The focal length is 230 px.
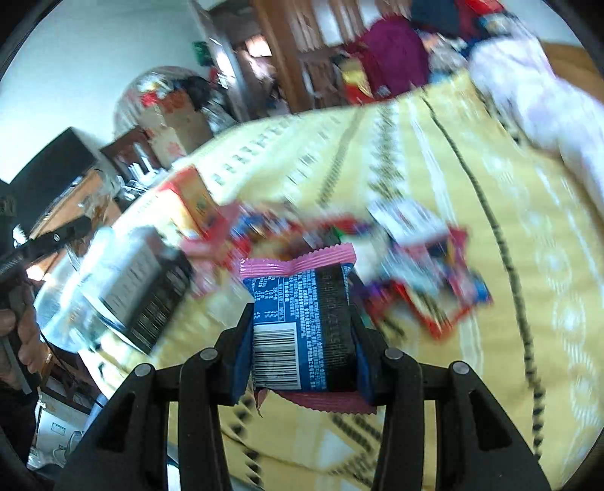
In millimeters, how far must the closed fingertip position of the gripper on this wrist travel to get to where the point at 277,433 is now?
154

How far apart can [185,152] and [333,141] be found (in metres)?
1.37

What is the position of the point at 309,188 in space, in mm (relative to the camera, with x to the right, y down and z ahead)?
(18, -142, 508)

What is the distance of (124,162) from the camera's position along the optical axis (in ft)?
4.43

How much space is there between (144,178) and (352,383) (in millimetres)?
1863

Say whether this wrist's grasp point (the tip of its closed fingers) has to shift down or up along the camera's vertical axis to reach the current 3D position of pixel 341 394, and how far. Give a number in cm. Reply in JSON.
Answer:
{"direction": "down", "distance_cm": 2.2}

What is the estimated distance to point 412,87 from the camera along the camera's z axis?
3.482 feet

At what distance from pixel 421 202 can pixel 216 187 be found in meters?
0.56

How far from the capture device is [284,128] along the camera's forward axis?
0.95 m

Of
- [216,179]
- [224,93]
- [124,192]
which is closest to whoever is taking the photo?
[216,179]

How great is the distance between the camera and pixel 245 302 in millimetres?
319

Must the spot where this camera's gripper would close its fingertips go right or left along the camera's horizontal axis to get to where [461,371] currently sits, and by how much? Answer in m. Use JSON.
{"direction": "right", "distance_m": 0.054}

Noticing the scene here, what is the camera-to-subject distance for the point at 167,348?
28.7 cm

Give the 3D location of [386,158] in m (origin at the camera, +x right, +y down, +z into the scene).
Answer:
(0.213, -0.236, 0.523)

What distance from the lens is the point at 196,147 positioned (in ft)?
5.28

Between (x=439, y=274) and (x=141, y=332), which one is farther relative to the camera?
(x=141, y=332)

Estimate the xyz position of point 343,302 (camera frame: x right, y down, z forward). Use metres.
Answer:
(0.018, 0.022, 0.097)

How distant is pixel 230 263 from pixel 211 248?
0.262 feet

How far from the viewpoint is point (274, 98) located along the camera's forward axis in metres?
3.13

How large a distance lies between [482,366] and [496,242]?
0.20 m

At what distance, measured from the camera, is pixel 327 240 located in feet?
0.96

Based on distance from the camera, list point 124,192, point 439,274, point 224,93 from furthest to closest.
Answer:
point 224,93
point 124,192
point 439,274

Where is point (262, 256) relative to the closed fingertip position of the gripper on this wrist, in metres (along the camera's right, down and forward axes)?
(-0.061, -0.029, 0.220)

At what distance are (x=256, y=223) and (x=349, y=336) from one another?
36.3 centimetres

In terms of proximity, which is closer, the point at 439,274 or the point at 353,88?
the point at 439,274

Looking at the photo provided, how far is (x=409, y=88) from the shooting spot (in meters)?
1.07

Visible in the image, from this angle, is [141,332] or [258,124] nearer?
[141,332]
